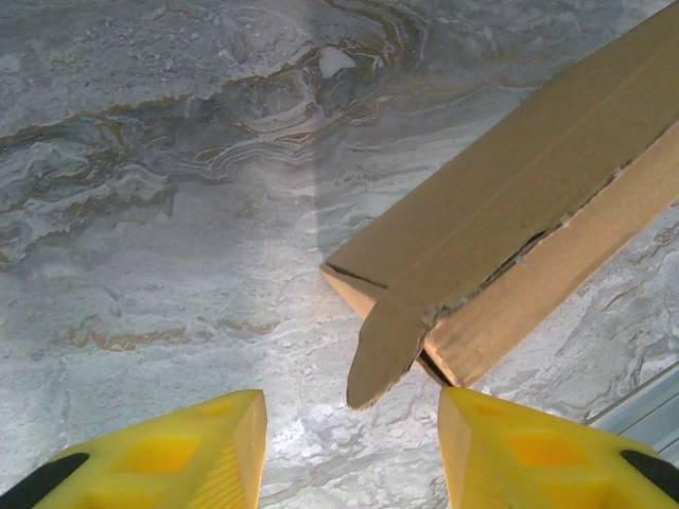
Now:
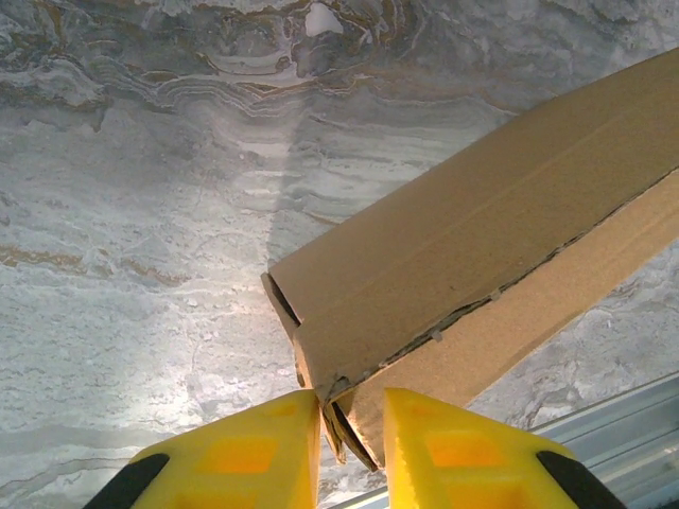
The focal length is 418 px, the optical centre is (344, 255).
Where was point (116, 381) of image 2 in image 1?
hidden
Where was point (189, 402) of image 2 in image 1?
[306, 434]
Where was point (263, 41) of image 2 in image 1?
[288, 96]
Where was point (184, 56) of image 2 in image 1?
[225, 130]
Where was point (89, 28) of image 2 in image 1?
[144, 131]
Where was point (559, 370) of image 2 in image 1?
[652, 321]
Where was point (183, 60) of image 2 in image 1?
[225, 134]
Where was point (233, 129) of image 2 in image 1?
[283, 180]
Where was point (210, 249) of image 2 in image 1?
[290, 292]
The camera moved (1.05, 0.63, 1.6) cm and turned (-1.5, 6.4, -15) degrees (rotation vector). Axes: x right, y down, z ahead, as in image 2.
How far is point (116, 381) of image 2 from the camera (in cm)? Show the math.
In image 1: hidden, so can't triangulate
Depth by eye ≈ 22.5 cm
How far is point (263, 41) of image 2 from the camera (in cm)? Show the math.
In image 1: (288, 96)
Lens distortion: small
Corrected for the turn = (288, 96) rotated by (1.5, -6.4, 15) degrees = (285, 65)
Parallax in y = 65 - 41 = 24 px
Pixels from centre = 65 - 255 = -190 px
Depth = (focal length · move down - pixels from centre · move ahead) / parallax = (418 · 0.63 - (-190) · 1.6) / 24 = (263.34 - (-304)) / 24 = 567.34 / 24 = 23.6 cm
